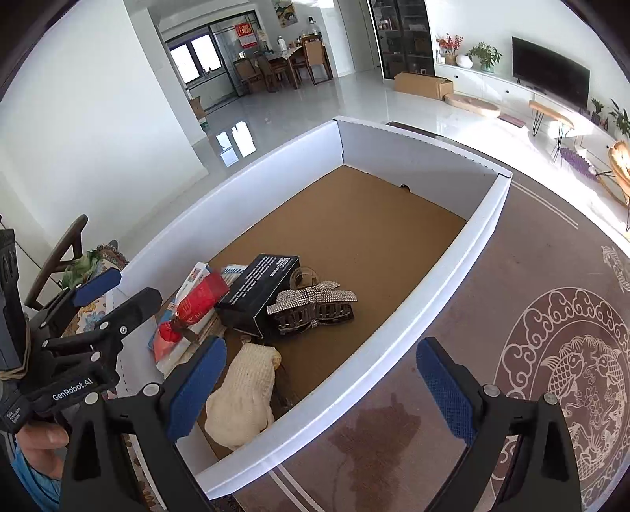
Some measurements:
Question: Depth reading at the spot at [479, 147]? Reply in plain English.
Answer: The depth of the spot at [479, 147] is 1.32 m.

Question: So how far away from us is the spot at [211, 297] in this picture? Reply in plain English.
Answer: From the viewpoint of this photo, the spot at [211, 297] is 0.22 m away.

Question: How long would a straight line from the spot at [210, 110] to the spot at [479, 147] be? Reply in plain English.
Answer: The straight-line distance between the spot at [210, 110] and the spot at [479, 147] is 5.00 m.

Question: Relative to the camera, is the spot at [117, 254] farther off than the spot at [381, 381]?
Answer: Yes

